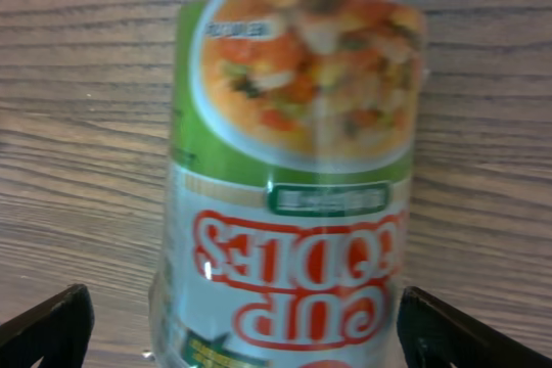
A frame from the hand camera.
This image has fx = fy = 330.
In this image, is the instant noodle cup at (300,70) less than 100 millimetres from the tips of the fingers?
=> Yes.
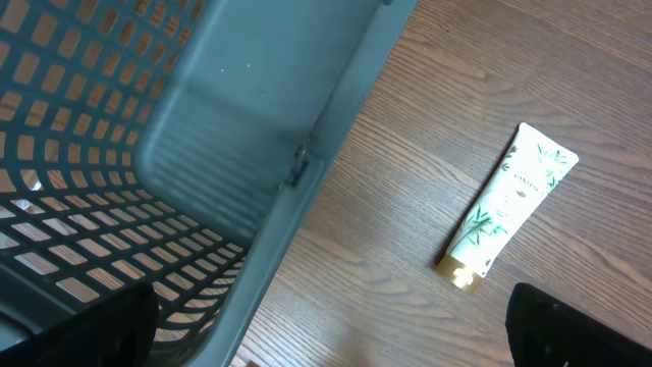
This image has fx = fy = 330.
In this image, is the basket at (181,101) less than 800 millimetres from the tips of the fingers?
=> Yes.
